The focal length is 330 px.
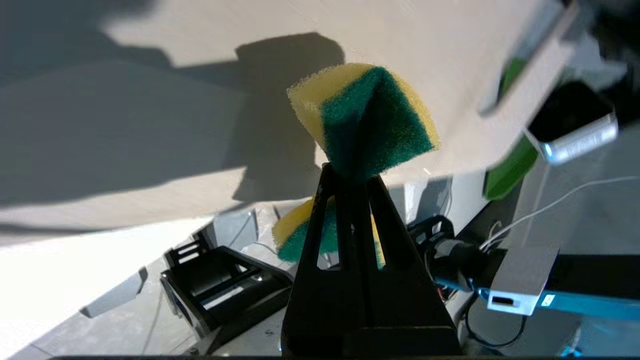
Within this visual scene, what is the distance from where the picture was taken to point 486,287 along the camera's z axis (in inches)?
18.93

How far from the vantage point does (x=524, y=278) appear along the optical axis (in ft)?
1.459

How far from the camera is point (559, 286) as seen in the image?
408 millimetres

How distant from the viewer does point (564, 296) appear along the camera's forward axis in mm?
403

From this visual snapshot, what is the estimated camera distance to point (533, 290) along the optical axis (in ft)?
1.393

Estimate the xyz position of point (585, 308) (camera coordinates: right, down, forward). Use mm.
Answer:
(324, 153, 395)

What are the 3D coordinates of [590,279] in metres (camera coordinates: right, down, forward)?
(0.325, 0.115, 0.390)

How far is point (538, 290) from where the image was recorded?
421 mm

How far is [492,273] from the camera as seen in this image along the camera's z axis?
19.16 inches

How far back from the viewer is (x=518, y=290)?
0.440 metres

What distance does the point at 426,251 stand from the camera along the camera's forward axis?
0.584 m
